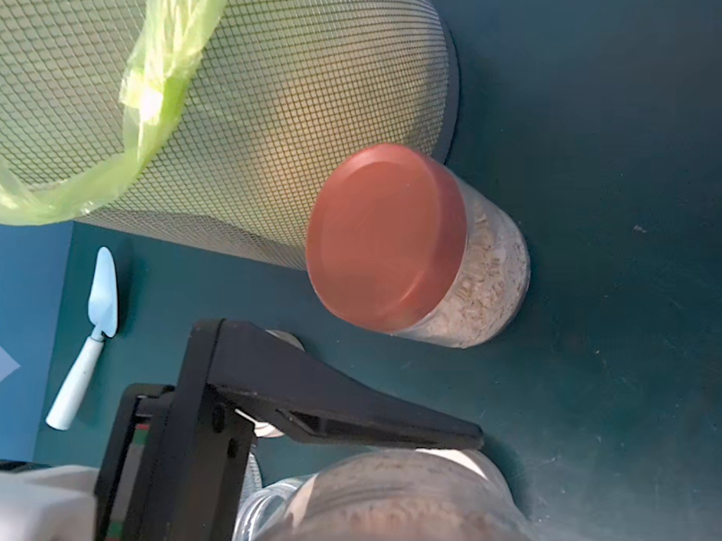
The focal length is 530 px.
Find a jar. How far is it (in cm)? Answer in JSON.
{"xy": [419, 267], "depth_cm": 22.9}
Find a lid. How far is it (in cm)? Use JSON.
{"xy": [387, 231], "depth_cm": 23.9}
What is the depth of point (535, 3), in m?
0.33
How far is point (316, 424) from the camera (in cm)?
14.6
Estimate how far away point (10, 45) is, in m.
0.17
